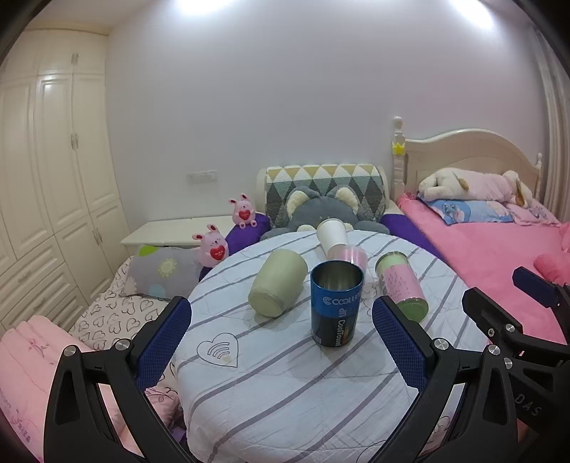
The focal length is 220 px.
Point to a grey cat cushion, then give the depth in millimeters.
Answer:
[317, 210], 1028 millimeters

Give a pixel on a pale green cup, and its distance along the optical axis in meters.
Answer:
[277, 281], 0.333 meters

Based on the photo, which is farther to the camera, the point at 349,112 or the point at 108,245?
the point at 108,245

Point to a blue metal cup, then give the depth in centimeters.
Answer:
(336, 306), 23.6 centimeters

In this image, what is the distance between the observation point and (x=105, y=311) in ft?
2.938

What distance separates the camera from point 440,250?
2.317 feet

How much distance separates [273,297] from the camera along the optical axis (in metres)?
0.315

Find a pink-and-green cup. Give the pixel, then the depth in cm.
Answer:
(403, 287), 27.3 cm

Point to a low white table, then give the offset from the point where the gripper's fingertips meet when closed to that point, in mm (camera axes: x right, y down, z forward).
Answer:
(171, 232), offset (-753, -51, 1259)

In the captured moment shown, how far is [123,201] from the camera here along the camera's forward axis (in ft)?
5.286

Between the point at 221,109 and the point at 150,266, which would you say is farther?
the point at 221,109

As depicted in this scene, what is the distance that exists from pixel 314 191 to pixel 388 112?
0.693 m

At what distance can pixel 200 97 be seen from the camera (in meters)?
1.155

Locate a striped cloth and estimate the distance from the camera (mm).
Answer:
[285,385], 224 mm

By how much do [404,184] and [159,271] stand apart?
1529 mm

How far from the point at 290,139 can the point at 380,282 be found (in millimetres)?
1106

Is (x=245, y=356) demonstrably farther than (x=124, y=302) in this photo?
No

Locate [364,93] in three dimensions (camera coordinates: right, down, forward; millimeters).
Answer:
(486, -816, 1018)

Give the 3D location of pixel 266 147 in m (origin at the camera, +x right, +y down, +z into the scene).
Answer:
(-0.087, -0.533, 1.271)

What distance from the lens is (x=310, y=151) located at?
1244 millimetres

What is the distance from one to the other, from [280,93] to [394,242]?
1.073 metres

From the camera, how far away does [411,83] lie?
3.011 feet

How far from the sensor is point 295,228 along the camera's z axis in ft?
3.463
